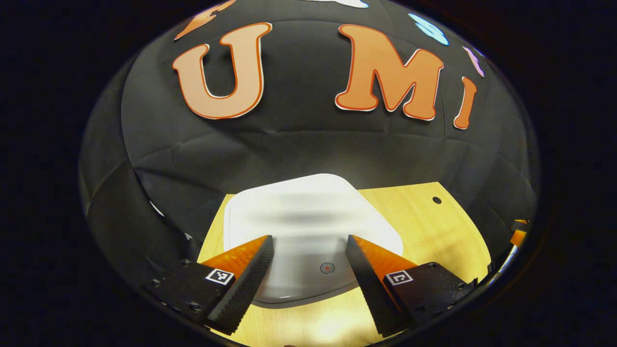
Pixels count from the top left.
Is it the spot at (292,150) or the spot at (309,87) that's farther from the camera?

The spot at (292,150).

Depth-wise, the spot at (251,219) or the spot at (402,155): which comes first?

The spot at (251,219).

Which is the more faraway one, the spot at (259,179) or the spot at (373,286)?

The spot at (259,179).

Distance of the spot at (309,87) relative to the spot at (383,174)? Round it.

~46 cm.

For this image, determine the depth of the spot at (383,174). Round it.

~57 cm.

